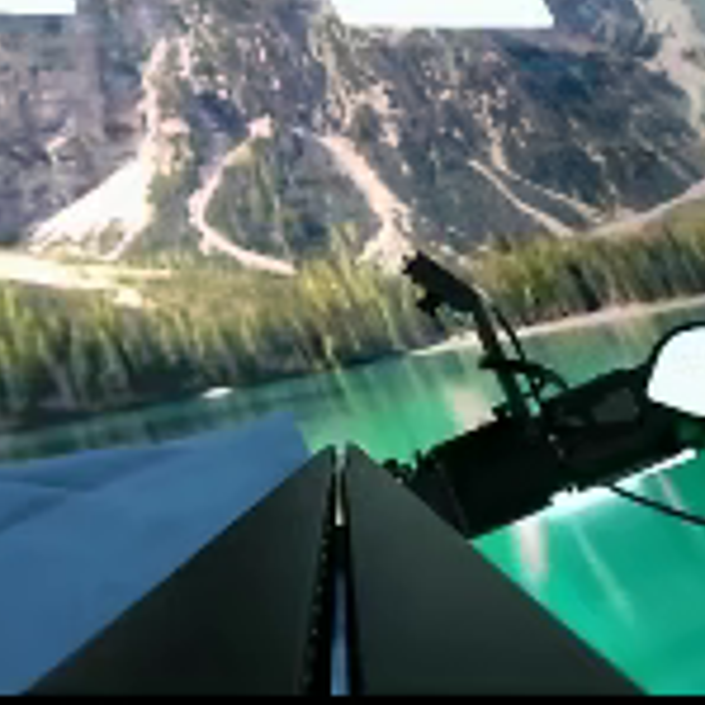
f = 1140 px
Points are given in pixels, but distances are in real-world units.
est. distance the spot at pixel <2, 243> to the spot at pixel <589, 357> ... 477 millimetres.
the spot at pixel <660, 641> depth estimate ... 829 millimetres.
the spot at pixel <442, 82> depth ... 998 millimetres.
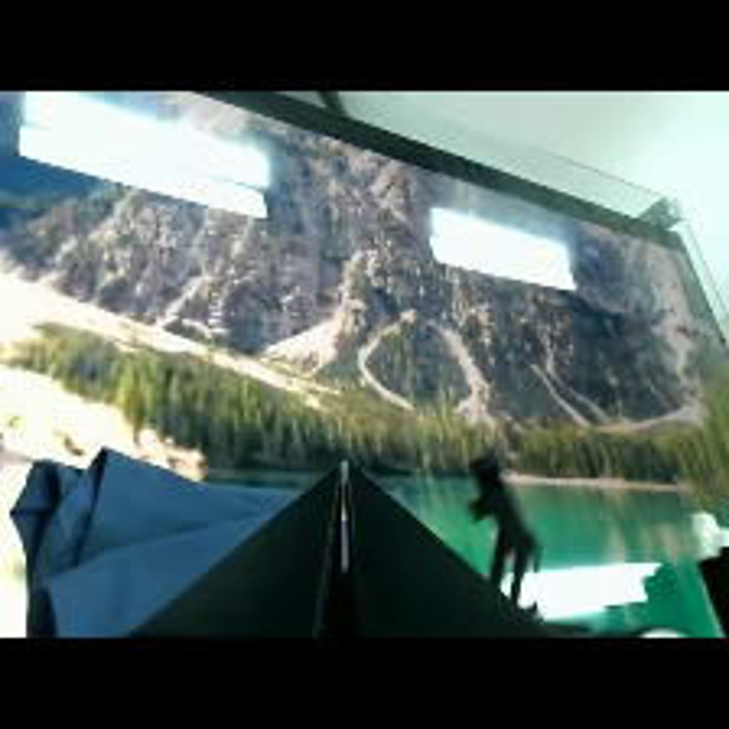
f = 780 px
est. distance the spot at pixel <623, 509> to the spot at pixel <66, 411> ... 698 millimetres.
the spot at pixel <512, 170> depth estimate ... 1206 millimetres.
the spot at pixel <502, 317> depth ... 1028 millimetres.
